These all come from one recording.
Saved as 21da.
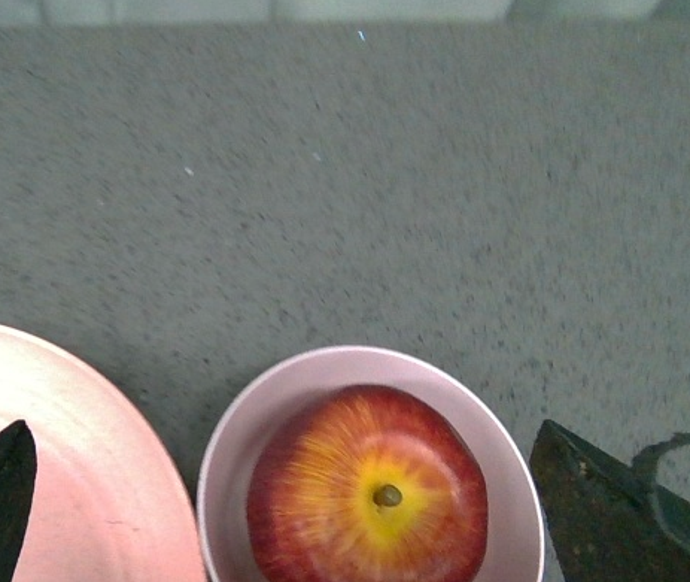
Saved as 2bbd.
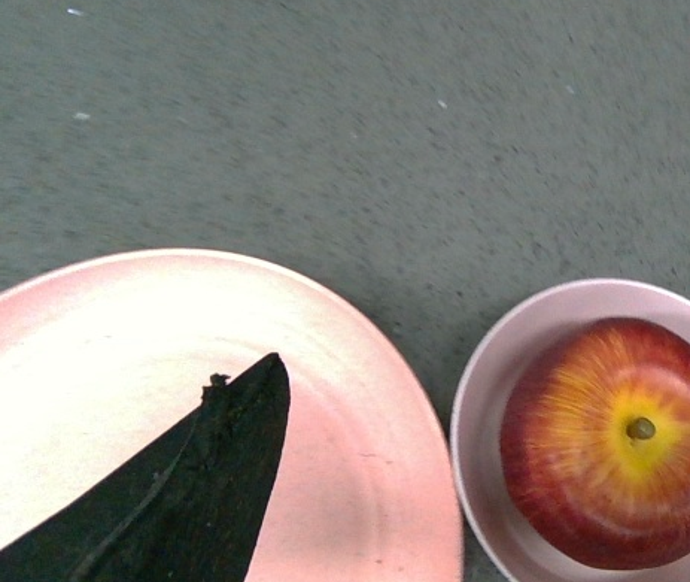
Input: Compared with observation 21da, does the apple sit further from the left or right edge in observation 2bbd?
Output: left
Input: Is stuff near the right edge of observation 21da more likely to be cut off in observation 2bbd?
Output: yes
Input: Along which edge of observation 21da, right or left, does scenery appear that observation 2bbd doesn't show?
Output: right
